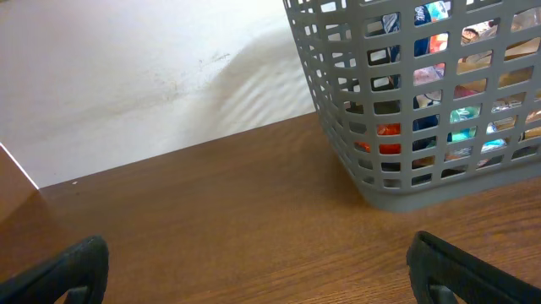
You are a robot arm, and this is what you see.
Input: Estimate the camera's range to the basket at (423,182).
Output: 28.9 centimetres
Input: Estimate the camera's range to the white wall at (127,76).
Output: 54.3 centimetres
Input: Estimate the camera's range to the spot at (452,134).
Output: 26.3 centimetres
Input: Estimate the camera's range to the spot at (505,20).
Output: 19.4 centimetres
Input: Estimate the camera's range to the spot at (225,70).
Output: 55.7 centimetres
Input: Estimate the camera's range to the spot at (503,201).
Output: 29.4 centimetres
